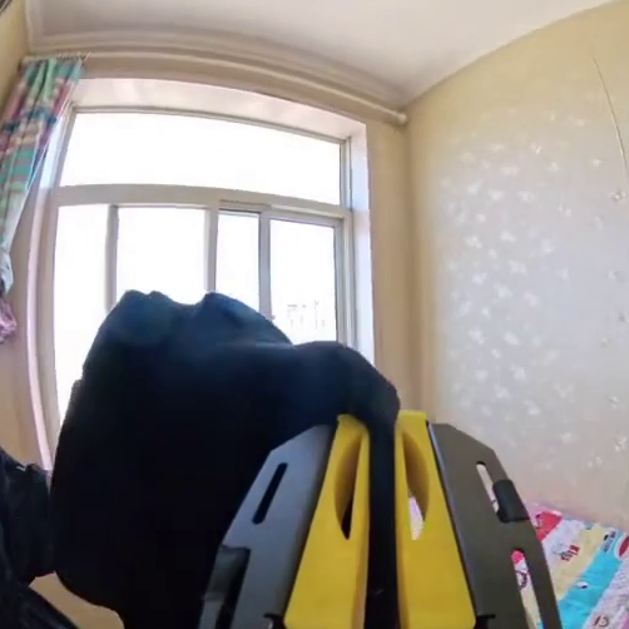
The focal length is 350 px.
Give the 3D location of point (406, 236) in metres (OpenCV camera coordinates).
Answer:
(0.581, -0.530, 2.273)

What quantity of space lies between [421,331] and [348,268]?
622 millimetres

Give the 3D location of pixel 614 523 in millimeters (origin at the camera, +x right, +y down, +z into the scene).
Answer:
(1229, 771, 895)

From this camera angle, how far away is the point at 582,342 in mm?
1202

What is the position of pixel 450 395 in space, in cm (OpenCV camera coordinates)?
(77.9, 44.0, 186.7)

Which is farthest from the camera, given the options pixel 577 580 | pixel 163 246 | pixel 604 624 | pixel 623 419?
pixel 163 246

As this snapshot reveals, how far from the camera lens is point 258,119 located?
2.19 meters

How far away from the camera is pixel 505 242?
5.295ft

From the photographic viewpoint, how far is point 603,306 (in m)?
1.13

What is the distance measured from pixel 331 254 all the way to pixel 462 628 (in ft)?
7.77

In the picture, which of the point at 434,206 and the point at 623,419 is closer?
the point at 623,419

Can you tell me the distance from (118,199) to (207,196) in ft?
1.60

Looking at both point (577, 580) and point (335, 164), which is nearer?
point (577, 580)

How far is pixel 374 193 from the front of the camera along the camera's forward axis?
221.4 cm

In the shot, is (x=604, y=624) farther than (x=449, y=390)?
No

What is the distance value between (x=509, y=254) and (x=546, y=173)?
448mm

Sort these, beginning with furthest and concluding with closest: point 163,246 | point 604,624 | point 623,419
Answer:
point 163,246 → point 623,419 → point 604,624

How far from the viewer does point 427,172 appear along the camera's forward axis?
7.080 feet

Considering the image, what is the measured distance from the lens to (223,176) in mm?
2080

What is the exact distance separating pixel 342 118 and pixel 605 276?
1.81 m

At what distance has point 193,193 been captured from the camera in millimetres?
1942

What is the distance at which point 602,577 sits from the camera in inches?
25.54

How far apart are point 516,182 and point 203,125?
5.867ft
